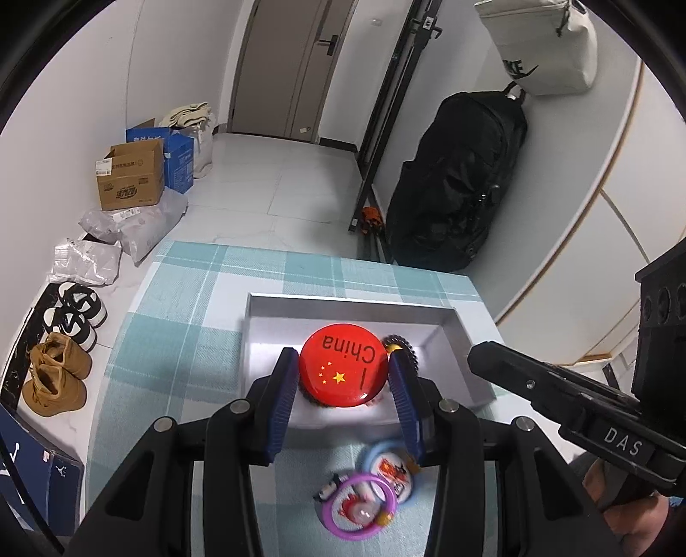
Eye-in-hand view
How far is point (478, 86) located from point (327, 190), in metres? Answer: 1.064 m.
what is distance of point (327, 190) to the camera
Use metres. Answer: 1.459 m.
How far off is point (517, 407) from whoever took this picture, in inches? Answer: 9.1 in.
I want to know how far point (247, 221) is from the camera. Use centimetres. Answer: 105.1 cm.
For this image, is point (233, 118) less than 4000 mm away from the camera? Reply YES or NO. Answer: YES.
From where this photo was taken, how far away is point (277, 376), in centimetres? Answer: 9.4 cm.
